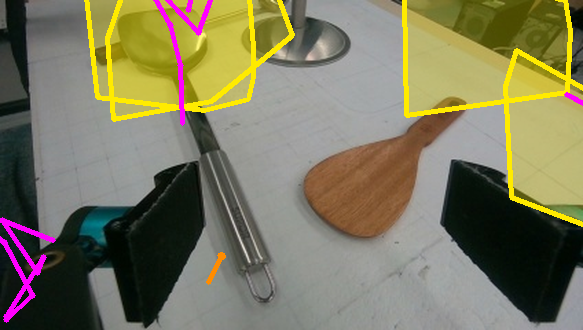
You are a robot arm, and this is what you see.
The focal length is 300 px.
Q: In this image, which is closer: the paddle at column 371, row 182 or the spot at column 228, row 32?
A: The paddle at column 371, row 182.
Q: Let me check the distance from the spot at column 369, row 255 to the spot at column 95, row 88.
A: 31.8 cm.
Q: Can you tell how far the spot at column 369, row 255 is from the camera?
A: 20.3 cm.
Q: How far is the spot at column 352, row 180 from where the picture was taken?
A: 23.6 cm.
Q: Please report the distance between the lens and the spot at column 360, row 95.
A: 32.7 cm.
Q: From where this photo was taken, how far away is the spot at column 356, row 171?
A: 24.3 cm.
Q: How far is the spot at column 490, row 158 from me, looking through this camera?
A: 27.0 cm.
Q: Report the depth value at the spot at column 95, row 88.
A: 31.6 cm.
